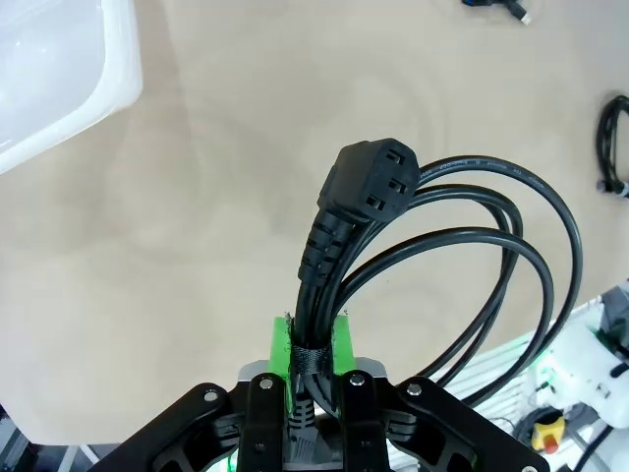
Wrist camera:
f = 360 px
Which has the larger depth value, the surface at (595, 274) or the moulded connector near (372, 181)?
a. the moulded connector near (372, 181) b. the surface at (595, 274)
b
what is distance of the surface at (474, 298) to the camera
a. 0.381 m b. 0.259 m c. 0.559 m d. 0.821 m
a
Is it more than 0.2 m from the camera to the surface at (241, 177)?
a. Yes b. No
a
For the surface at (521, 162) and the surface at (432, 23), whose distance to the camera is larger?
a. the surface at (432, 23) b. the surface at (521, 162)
b
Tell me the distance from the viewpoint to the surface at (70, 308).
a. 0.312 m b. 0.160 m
a
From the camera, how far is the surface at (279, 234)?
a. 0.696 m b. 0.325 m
b
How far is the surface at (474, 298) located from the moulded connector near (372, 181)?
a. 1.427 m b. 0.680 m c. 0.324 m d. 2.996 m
c
